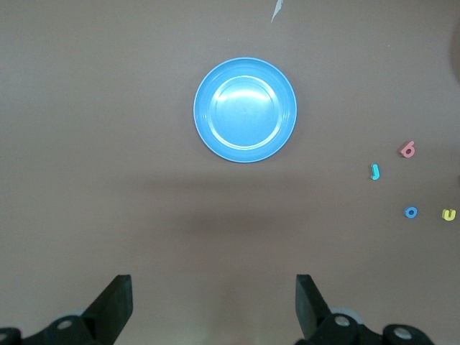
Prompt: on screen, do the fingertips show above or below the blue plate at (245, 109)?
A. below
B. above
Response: A

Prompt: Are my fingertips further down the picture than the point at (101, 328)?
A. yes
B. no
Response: B

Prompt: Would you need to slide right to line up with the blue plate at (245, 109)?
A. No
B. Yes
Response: B

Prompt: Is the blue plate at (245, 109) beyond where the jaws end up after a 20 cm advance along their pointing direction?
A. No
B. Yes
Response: B

